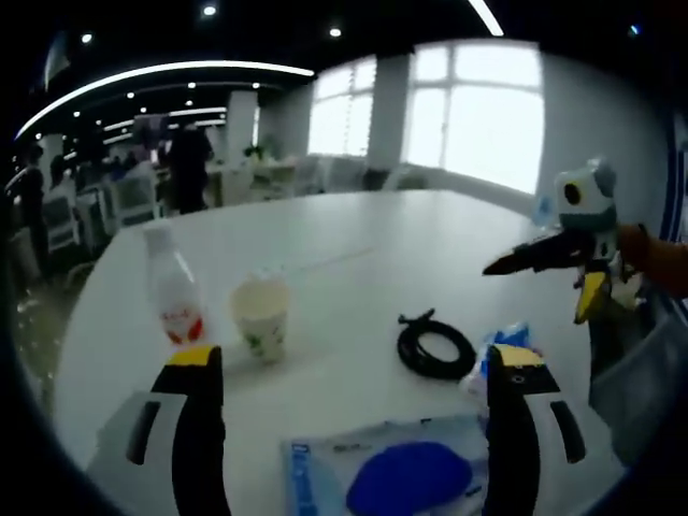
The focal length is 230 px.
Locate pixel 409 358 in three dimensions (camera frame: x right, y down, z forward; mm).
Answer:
(67, 128, 248)

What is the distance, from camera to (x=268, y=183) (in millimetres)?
2927

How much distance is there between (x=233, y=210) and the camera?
2.636 feet

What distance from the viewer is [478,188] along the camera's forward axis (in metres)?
2.082

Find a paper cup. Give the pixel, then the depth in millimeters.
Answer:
(262,319), 200 millimeters

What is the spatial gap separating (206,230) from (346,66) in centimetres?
400.3

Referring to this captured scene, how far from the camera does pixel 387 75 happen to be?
2481 mm

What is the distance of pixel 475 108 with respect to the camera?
6.072 ft

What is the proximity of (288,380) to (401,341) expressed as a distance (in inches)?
5.80

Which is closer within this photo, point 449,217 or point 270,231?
point 270,231

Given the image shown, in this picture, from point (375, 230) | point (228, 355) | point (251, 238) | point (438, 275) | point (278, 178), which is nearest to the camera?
point (228, 355)

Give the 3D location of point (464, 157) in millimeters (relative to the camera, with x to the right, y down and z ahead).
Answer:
(1229, -1041, 2149)

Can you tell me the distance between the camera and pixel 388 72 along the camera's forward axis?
245.0 centimetres

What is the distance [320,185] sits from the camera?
2.549 meters

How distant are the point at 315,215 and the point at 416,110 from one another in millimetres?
2499

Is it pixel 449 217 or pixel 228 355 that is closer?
pixel 228 355

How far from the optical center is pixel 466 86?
1828 millimetres

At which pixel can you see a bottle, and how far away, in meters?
[174,294], 0.148 meters

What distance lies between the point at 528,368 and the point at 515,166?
2.441m
